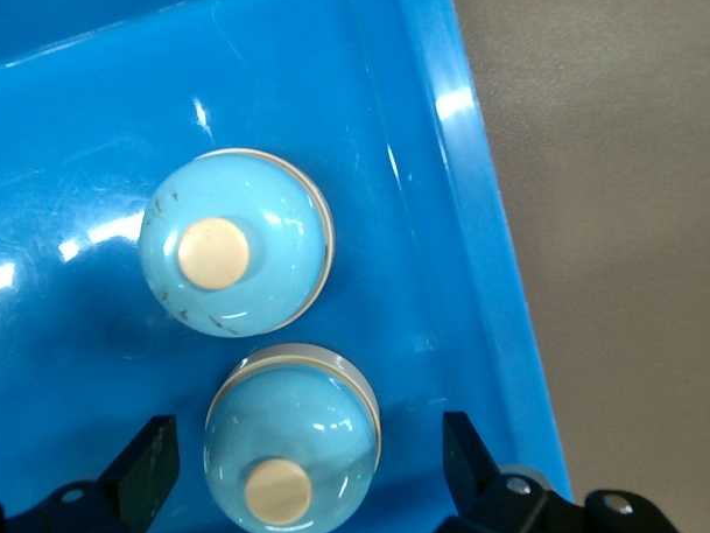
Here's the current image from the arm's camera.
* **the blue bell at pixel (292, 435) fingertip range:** 3.2 centimeters
